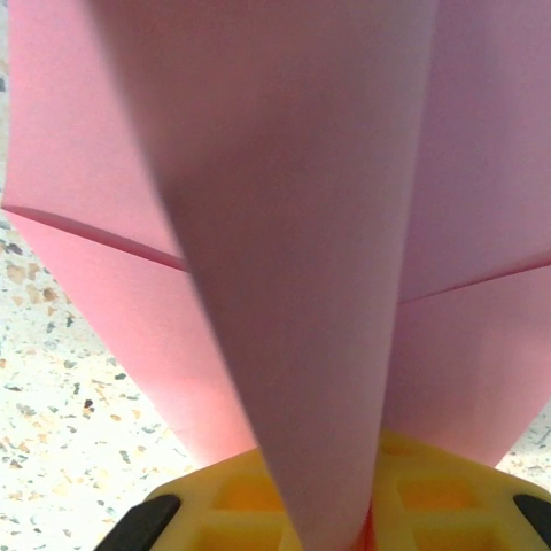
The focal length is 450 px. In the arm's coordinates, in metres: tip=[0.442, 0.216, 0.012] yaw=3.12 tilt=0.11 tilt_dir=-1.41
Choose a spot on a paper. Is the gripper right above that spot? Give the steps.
Paper: pixel (544, 215)
Going straight down, the gripper lands at: (344, 447)
Offset right in the picture ≈ 0.034 m
Offset up in the picture ≈ 0.049 m
Picture right, in the arm's axes = (cos(yaw), sin(yaw)) = (cos(3.12), sin(3.12)) = (-1.000, 0.022)
Picture up, in the arm's axes = (-sin(yaw), cos(yaw)) = (-0.022, -1.000)
Move = offset right × picture right + offset up × picture up = 0.034 × (-1.000, 0.022) + 0.049 × (-0.022, -1.000) = (-0.035, -0.048) m
New position = tip + move = (0.442, 0.216) + (-0.035, -0.048) = (0.407, 0.168) m
Length of the move = √((-0.035)² + (-0.048)²) = 0.059 m
Lined up (within 0.02 m)? 0.059 ≥ 0.02, so no
